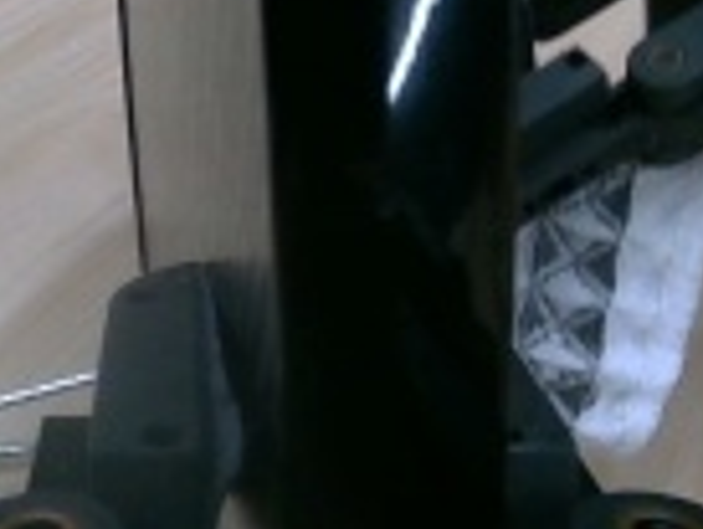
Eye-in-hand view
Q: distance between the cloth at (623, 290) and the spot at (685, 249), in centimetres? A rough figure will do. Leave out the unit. 1
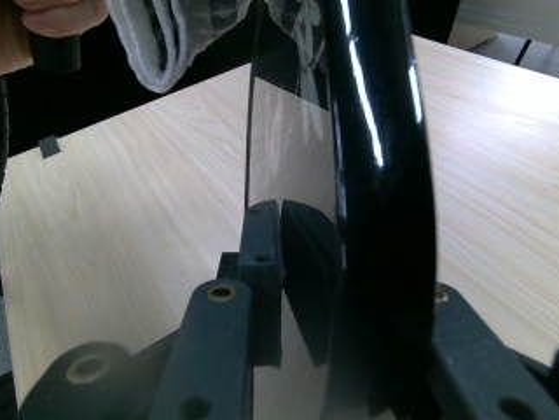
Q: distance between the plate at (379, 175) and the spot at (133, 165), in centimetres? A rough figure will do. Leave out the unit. 39
